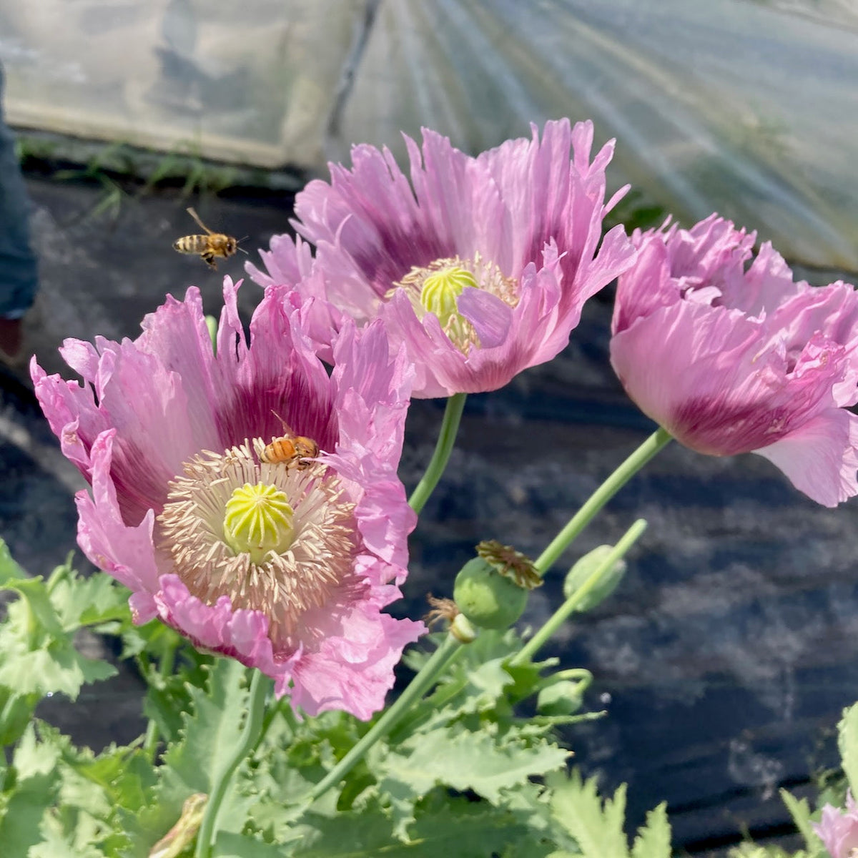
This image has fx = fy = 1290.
The pink poppy flower @ <240, 505>: how wide, in metres? -> 0.096 m
Need the farther of the unopened poppy bud @ <585, 575> and the green flower stem @ <390, 715> from the camera. -> the unopened poppy bud
Hey, how wide's the unopened poppy bud @ <585, 575>, in metres? -> 0.013 m
Judging by the image, how wide do you think the poppy flower center @ <262, 537> is, in metres? -> 0.049 m
